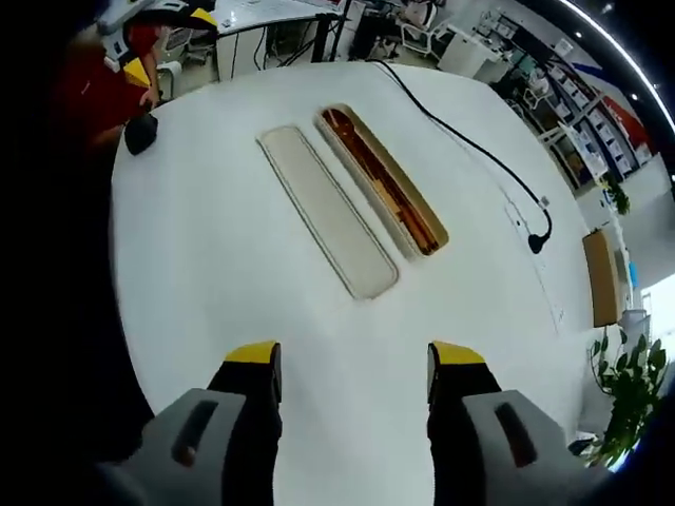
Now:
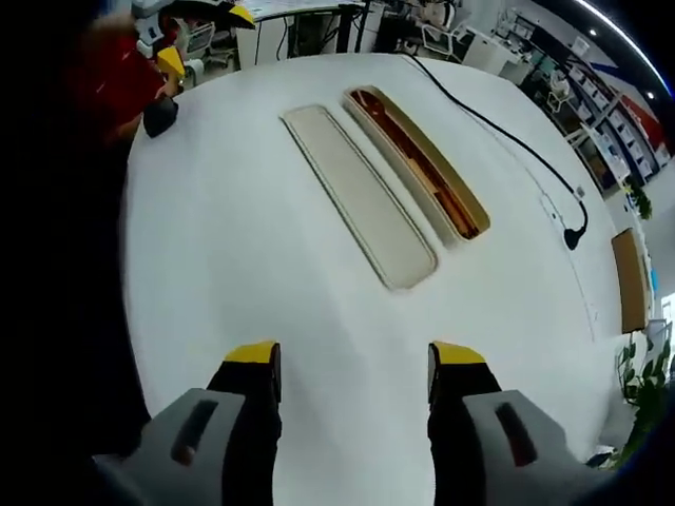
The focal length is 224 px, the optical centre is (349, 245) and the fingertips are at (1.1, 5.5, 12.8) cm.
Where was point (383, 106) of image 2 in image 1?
[353, 126]
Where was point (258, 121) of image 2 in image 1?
[235, 140]
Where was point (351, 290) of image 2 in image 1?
[322, 300]
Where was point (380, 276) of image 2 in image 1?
[347, 288]
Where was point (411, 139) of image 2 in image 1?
[379, 159]
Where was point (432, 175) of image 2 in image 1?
[397, 195]
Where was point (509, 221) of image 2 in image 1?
[470, 233]
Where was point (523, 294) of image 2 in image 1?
[482, 299]
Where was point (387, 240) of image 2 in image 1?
[353, 256]
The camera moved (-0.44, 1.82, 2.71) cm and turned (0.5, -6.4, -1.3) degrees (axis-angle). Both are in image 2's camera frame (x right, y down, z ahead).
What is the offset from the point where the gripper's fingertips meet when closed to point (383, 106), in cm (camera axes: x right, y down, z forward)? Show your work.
In image 1: (353, 126)
Lens distortion: too large to triangulate
Depth by eye ≈ 24.0 cm
Right of the camera ≈ 4.2 cm
Down from the camera ≈ -17.5 cm
Offset = (right, down, depth) - fingertips = (4.2, -17.5, 24.0) - (1.1, 5.5, 12.8) = (3.1, -23.0, 11.2) cm
Between the fingers? no
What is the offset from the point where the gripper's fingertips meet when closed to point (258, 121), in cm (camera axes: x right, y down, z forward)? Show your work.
In image 1: (235, 140)
Lens distortion: too large to triangulate
Depth by eye ≈ 22.9 cm
Right of the camera ≈ -11.2 cm
Down from the camera ≈ -15.4 cm
Offset = (right, down, depth) - fingertips = (-11.2, -15.4, 22.9) - (1.1, 5.5, 12.8) = (-12.3, -20.9, 10.1) cm
Between the fingers? no
